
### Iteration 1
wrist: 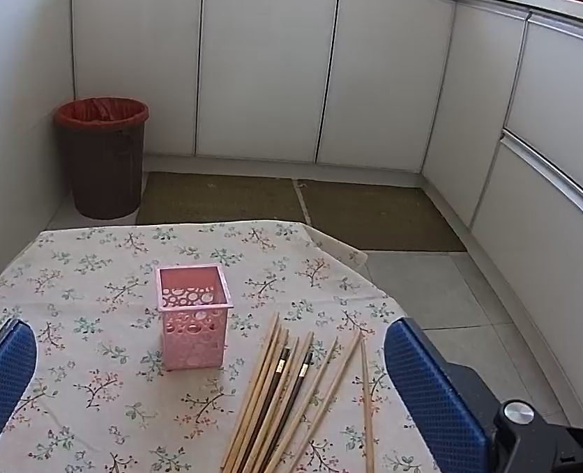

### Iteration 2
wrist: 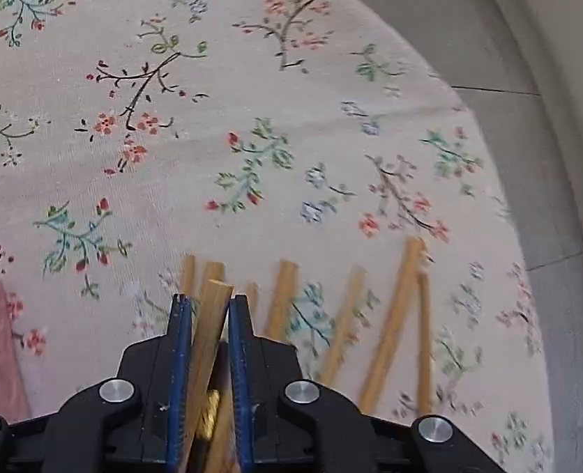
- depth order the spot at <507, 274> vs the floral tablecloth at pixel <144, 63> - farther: The spot at <507, 274>.
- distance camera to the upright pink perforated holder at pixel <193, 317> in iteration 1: 0.424 m.
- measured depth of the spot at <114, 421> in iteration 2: 0.070 m.
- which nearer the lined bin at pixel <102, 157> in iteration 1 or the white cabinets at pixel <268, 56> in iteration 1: The lined bin.
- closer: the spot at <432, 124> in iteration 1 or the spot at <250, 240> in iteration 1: The spot at <250, 240> in iteration 1.
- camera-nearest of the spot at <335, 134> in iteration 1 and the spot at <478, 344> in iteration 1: The spot at <478, 344> in iteration 1.
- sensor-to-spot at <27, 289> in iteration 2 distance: 0.159 m.
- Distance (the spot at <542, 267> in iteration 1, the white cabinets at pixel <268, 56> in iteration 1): 0.944 m.
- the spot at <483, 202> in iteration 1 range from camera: 1.130 m.
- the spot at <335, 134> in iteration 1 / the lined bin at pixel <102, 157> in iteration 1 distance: 0.739 m.
